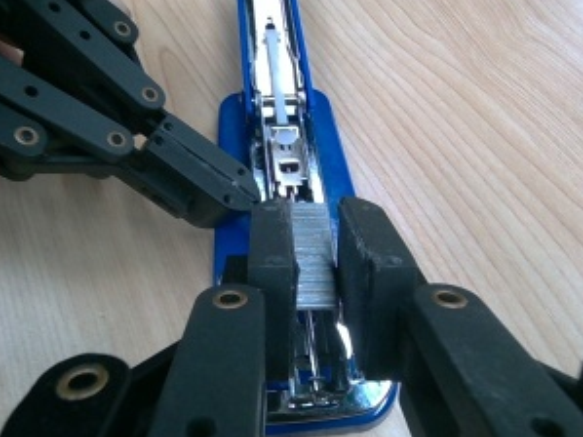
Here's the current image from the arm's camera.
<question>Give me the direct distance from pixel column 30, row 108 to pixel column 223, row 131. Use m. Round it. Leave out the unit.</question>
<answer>0.08</answer>
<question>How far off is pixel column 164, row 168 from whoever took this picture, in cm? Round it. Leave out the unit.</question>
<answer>12</answer>
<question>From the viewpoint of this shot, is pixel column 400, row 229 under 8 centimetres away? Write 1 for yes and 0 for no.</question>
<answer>0</answer>
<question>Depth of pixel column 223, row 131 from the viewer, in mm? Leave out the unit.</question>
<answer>174</answer>
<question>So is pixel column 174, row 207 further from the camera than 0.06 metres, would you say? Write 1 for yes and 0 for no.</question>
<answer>1</answer>
